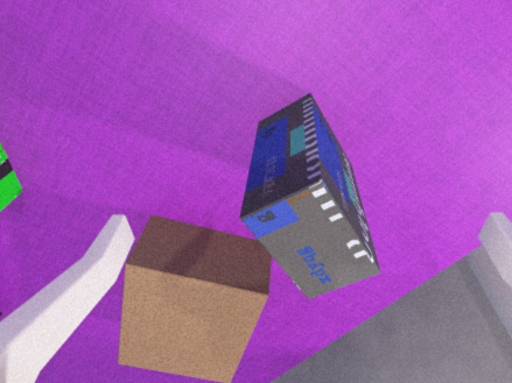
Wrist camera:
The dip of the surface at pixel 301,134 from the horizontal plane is 90 degrees.
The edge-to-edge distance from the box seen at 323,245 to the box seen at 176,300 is 6.0 cm.
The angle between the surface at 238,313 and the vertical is 90 degrees.
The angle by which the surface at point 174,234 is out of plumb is 0 degrees.
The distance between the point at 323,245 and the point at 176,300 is 14.5 cm.
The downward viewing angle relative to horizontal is 55 degrees.
